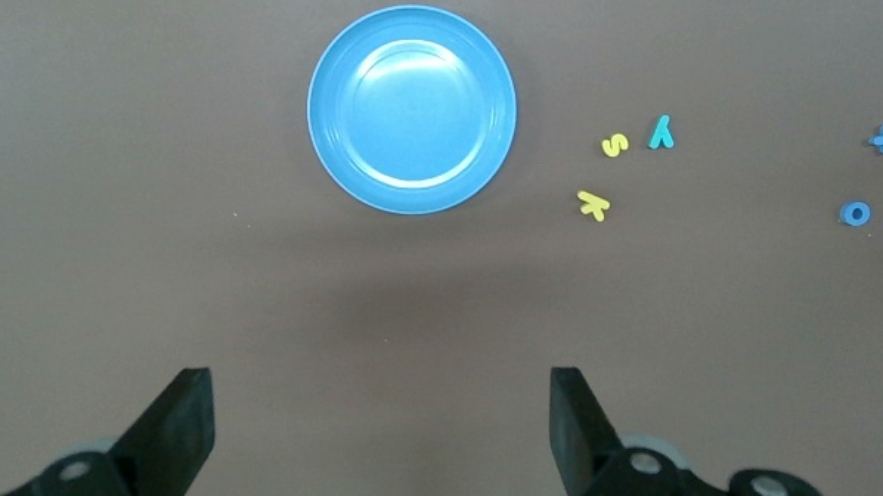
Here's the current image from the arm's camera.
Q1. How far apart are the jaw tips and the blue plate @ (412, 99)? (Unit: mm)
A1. 413 millimeters.

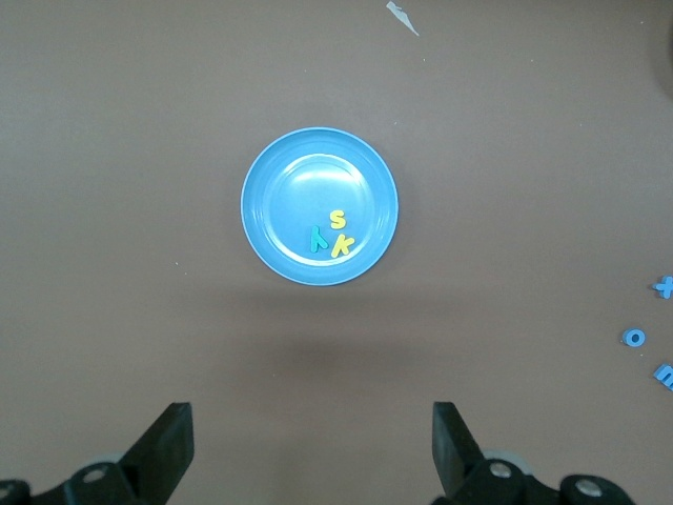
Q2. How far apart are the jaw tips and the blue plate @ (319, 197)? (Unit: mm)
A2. 389 millimeters.

